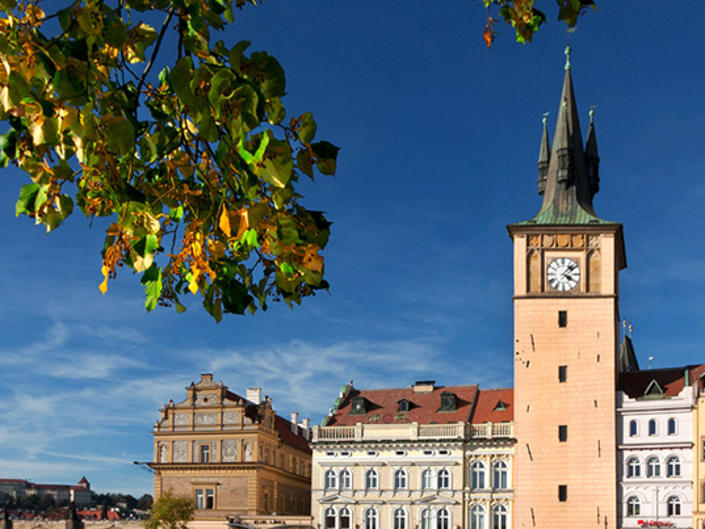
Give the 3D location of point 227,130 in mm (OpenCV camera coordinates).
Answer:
(-483, -517, 3525)

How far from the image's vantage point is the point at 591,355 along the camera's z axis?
54147 mm

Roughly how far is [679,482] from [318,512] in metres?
23.6

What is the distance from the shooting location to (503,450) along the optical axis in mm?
56259

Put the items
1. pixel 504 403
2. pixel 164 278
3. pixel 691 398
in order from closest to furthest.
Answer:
pixel 164 278, pixel 691 398, pixel 504 403

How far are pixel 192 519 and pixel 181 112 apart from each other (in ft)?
214

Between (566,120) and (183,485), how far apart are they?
38.9 metres

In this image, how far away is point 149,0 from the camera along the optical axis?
11.9 ft

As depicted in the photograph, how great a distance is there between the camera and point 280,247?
3.81 meters

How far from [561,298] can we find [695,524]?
1555cm

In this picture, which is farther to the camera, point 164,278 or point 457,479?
point 457,479

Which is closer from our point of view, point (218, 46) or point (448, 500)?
point (218, 46)

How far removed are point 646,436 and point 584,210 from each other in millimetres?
15071

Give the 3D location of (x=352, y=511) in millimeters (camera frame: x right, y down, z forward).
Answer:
(9, 16525, 58410)

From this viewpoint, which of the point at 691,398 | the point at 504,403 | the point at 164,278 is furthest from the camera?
the point at 504,403

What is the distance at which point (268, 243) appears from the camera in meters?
3.78

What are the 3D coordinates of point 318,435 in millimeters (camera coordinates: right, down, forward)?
(-2318, 11690, 60136)

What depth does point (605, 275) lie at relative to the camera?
55396 millimetres

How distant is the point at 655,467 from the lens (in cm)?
5142

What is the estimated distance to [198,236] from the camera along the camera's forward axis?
4022 mm

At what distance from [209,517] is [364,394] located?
1516 cm

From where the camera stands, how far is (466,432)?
57.1 m
